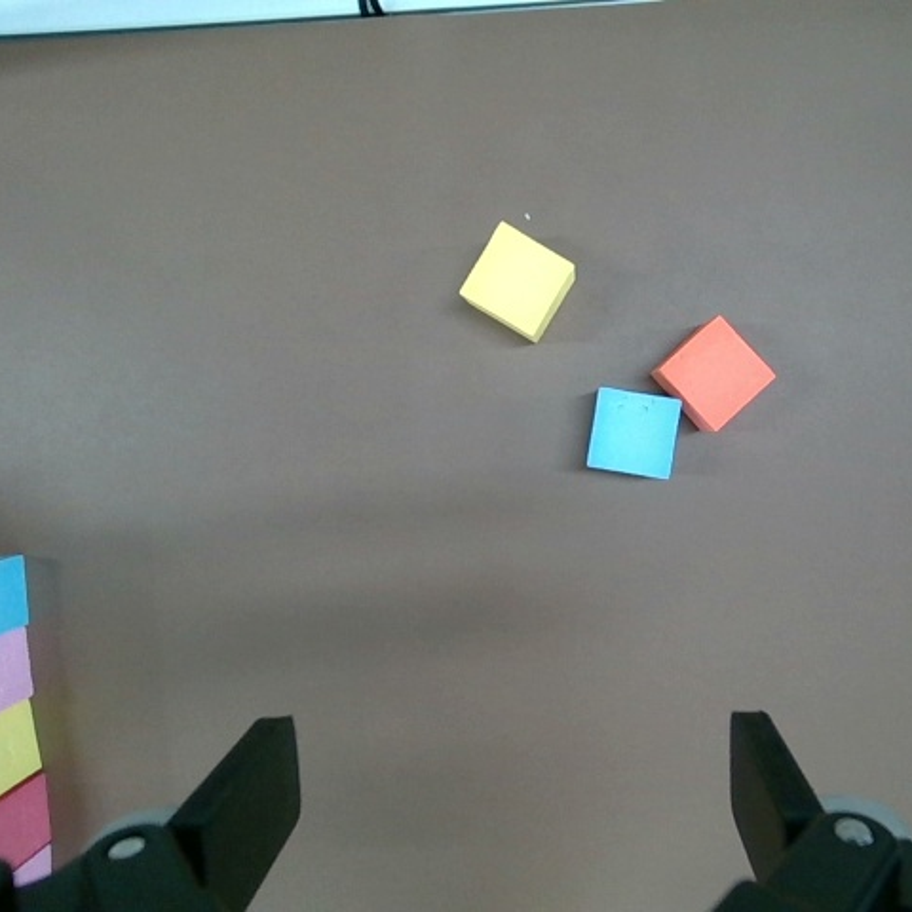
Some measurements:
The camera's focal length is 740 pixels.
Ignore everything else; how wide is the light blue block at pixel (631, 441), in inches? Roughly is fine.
About 2 in.
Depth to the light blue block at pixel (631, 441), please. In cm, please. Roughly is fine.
About 53 cm.
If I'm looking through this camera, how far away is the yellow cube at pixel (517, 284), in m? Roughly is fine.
About 0.52 m.
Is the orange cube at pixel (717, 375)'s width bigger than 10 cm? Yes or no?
No.
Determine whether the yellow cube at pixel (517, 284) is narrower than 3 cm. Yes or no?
No.
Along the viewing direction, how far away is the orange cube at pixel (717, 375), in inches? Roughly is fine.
About 21 in.
